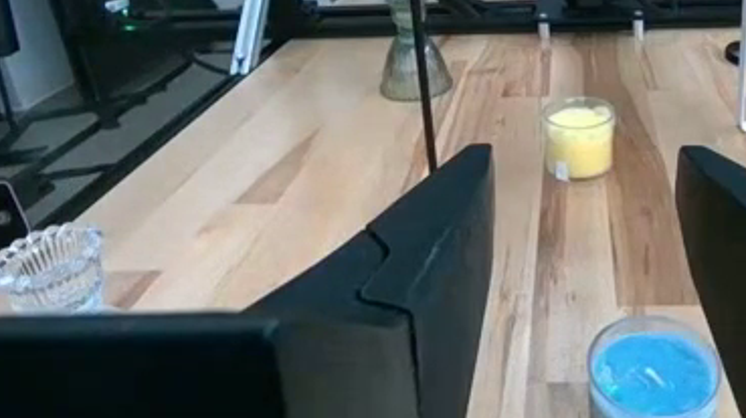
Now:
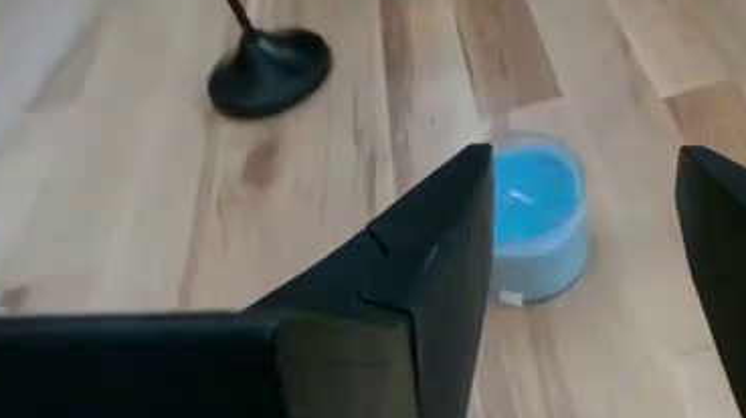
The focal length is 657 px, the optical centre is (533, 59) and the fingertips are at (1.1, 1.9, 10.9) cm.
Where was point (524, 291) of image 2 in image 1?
out of view
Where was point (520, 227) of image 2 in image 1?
[651, 404]
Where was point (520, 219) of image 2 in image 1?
[652, 397]
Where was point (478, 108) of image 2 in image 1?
[617, 293]
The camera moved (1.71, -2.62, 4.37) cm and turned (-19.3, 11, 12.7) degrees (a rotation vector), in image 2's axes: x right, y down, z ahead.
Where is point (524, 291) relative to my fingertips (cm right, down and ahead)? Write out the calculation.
Same point in image 1: out of view, so can't triangulate
Depth ≈ 24.9 cm
Right of the camera = (x - centre x) × depth / focal length = (524 - 533) × 24.9 / 657 = -0.3 cm
Down from the camera = (y - centre y) × depth / focal length = (291 - 59) × 24.9 / 657 = 8.8 cm
From the fingertips = (right, down, depth) - fingertips = (-0.3, 8.8, 24.9) - (1.1, 1.9, 10.9) = (-1.4, 6.9, 14.0) cm
Is that point where the fingertips would close? no
